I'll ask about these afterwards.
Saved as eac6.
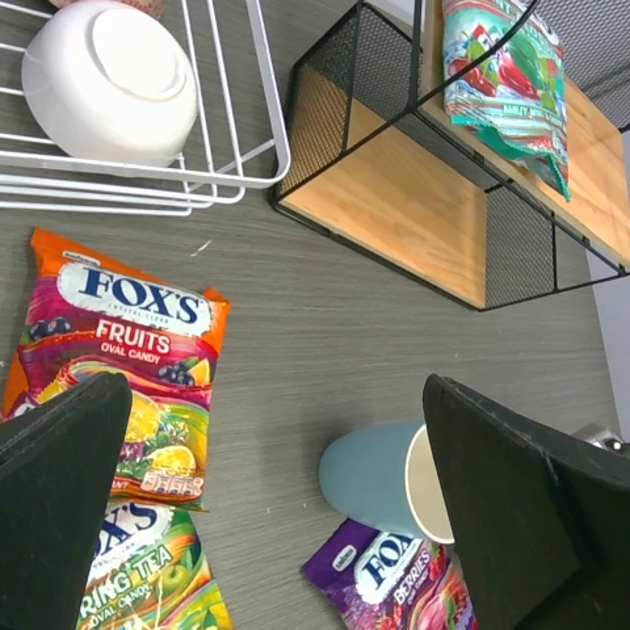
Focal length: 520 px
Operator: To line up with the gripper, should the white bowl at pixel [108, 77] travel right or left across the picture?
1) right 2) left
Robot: 1
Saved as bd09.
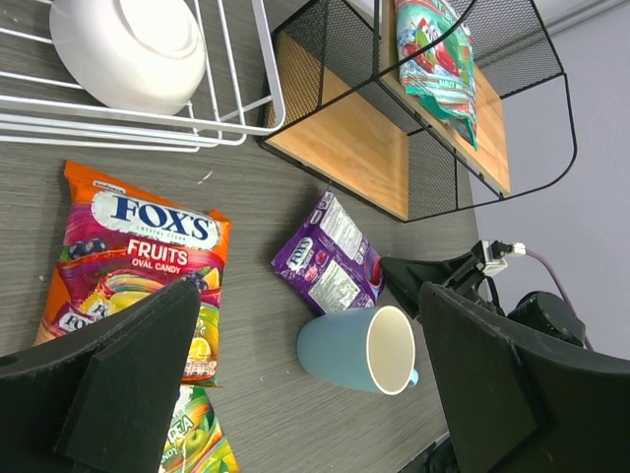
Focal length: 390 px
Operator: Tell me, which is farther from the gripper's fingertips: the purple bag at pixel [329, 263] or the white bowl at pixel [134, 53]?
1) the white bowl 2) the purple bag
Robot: 2
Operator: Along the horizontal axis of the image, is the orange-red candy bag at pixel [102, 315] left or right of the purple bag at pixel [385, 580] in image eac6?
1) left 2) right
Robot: 1
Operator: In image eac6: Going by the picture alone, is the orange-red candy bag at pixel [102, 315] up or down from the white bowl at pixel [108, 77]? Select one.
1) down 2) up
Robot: 1
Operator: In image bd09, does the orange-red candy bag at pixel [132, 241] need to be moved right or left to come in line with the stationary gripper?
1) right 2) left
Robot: 1
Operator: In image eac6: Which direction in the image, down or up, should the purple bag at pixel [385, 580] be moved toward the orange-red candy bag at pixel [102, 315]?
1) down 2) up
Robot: 2
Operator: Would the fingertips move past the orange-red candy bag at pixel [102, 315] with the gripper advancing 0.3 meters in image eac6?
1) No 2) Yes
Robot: 2
